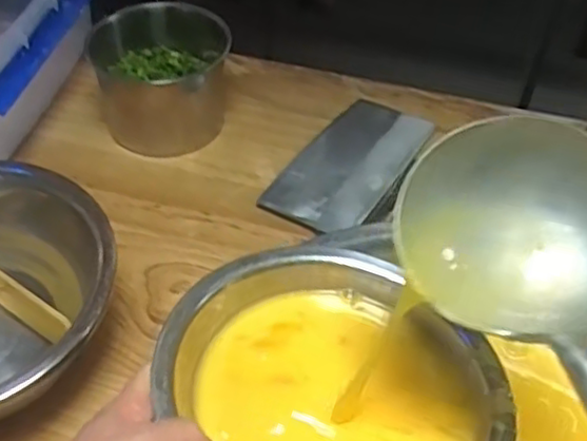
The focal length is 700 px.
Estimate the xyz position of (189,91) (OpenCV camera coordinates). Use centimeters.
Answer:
(-11.6, -14.3, 78.0)

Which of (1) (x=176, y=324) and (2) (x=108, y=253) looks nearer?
(1) (x=176, y=324)

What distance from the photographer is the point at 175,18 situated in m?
0.789

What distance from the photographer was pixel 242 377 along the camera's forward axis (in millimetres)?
411

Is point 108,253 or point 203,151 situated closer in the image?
point 108,253

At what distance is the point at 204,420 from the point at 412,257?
5.80 inches

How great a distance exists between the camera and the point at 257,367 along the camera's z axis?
0.417m

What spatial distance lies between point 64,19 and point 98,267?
1.357ft

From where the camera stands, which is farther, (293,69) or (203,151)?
(293,69)

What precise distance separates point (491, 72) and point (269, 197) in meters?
1.250

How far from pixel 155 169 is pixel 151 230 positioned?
0.092 metres

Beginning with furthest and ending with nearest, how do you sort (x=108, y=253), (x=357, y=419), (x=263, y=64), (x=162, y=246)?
(x=263, y=64), (x=162, y=246), (x=108, y=253), (x=357, y=419)

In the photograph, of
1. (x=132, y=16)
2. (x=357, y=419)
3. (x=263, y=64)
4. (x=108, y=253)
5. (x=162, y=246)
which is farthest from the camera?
(x=263, y=64)

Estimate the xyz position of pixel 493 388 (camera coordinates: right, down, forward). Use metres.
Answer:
(0.112, 0.095, 0.407)

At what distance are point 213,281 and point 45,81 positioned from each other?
496 millimetres

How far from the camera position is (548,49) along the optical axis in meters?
1.595

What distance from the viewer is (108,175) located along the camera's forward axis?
2.477 ft

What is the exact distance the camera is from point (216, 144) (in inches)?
32.21

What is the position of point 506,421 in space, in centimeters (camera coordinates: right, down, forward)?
(11.4, 10.8, 38.9)

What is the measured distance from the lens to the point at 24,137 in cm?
81.2

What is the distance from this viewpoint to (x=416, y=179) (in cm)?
34.9

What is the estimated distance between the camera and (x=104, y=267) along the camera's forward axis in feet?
1.843

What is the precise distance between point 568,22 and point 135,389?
144.7 cm
